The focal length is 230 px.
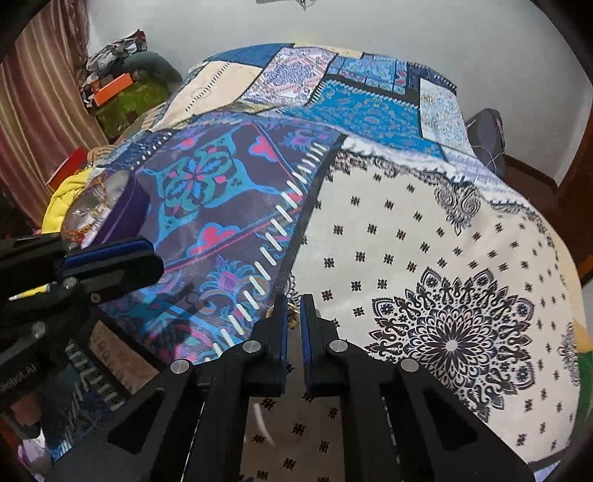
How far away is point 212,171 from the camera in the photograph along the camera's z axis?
179 mm

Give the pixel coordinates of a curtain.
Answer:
[41, 111]

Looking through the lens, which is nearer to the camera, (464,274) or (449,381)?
(449,381)

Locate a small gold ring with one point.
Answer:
(293, 310)

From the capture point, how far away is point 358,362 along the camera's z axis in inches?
2.67

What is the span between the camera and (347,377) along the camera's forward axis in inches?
2.49

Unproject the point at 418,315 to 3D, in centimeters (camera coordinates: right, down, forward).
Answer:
(7.5, 4.0, 11.2)

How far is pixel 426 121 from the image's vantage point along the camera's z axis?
0.358 metres

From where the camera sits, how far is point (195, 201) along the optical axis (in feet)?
0.560

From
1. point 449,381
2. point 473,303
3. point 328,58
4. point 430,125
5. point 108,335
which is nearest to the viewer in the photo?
point 449,381

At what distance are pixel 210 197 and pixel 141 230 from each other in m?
0.073

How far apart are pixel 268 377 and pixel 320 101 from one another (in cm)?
48.6

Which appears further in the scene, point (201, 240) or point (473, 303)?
point (201, 240)

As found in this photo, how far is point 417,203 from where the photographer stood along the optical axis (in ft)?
0.476

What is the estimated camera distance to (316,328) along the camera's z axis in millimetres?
91

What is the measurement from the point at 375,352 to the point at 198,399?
3.60 inches

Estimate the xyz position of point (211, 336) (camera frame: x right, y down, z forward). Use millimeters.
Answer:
(-47, 55, 125)

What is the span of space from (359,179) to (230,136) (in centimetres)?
13.1

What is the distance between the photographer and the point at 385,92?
40.2 centimetres
